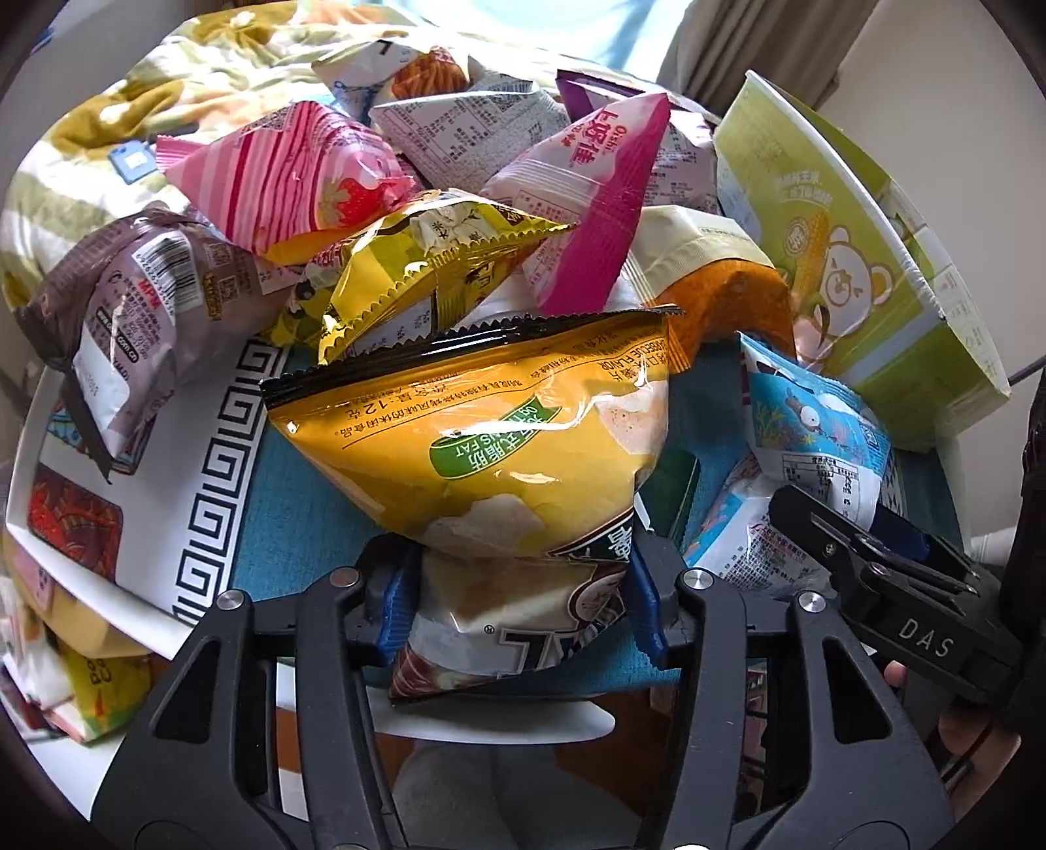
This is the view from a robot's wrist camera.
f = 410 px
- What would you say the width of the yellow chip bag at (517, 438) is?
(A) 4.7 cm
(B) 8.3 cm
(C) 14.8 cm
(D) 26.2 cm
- (A)
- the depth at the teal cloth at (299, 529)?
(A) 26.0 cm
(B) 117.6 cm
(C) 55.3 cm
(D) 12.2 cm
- (D)
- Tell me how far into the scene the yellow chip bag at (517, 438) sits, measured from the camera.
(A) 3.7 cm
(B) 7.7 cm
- (B)
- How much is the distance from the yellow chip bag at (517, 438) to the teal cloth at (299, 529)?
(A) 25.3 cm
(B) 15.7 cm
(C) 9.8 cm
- (C)
